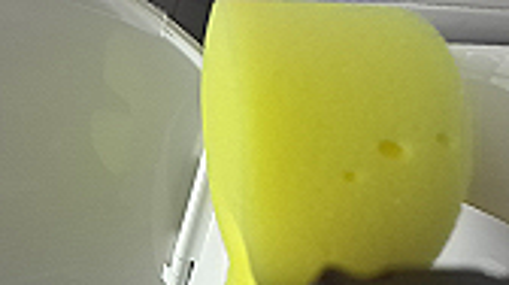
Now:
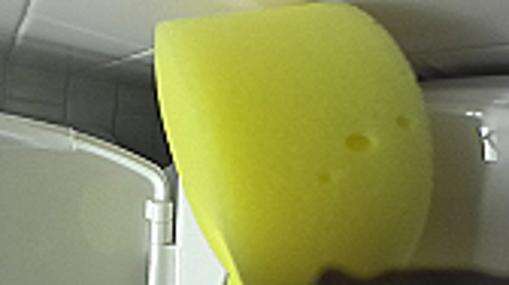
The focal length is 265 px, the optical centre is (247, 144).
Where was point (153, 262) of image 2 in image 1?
[202, 165]
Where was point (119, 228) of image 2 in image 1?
[179, 127]
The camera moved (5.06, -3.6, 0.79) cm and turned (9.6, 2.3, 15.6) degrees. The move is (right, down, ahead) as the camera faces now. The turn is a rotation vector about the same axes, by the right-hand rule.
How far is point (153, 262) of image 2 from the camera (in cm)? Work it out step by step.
Match in image 1: (202, 165)
Lens distortion: small
Without the rotation = (202, 165) rotated by (-9.6, -2.3, -15.6) degrees = (203, 224)
Shift in x = 203 - 153 = 50 px
Pixels from centre = 203 - 247 = -44 px
Depth = (focal length * move right - pixels from centre * move ahead) / shift = (265 * 5.06 - (-44) * 0.79) / 50 = (1340.9 - (-34.76)) / 50 = 1375.66 / 50 = 27.5 cm
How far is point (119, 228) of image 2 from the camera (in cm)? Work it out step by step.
Match in image 1: (179, 127)
Lens distortion: small
Without the rotation = (179, 127) rotated by (-9.6, -2.3, -15.6) degrees = (171, 192)
Shift in x = 171 - 119 = 52 px
Pixels from centre = 171 - 247 = -76 px
Depth = (focal length * move right - pixels from centre * move ahead) / shift = (265 * 5.06 - (-76) * 0.79) / 52 = (1340.9 - (-60.04)) / 52 = 1400.94 / 52 = 26.9 cm
